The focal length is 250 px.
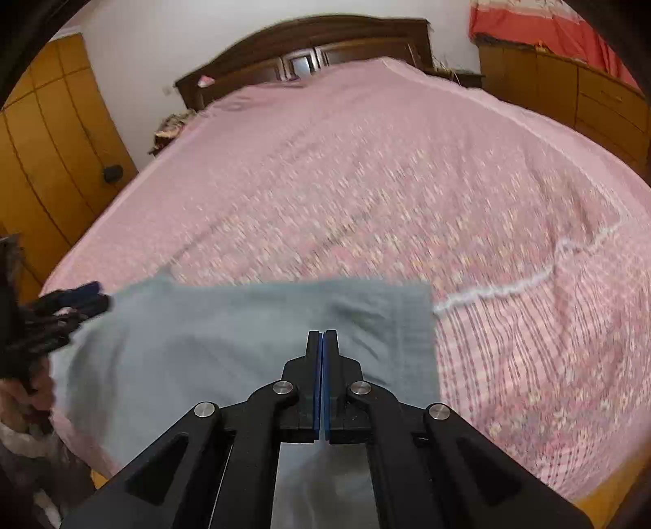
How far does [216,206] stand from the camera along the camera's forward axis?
0.328m

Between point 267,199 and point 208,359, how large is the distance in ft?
0.674

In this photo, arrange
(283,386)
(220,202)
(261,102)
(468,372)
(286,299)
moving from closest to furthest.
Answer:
(283,386)
(468,372)
(286,299)
(220,202)
(261,102)

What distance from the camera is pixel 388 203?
235 mm

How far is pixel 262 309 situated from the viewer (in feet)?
0.569

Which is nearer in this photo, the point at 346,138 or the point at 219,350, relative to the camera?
the point at 219,350

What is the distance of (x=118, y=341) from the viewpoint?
0.182 metres

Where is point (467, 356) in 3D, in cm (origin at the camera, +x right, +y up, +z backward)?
(8.5, -5.4, -12.5)

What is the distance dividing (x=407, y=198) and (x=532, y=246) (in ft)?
0.429

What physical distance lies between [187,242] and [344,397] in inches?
11.28

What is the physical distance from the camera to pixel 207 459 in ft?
0.151

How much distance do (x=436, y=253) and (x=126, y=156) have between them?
2823mm

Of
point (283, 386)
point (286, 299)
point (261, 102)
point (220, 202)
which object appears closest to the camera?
point (283, 386)

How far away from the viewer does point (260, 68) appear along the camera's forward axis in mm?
1465

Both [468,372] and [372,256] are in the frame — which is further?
[372,256]

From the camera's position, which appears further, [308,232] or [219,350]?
[308,232]

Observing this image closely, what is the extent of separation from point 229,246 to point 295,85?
61.13 inches

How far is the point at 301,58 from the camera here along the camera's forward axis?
1422mm

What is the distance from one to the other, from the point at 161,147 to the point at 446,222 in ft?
6.921

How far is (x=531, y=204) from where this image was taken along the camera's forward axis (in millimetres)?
195

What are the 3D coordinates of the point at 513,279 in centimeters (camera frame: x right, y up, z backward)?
(13.9, -1.0, -14.8)

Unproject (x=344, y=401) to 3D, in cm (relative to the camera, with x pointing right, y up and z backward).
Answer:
(0.6, -4.5, -7.4)

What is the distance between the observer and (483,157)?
10.64 inches
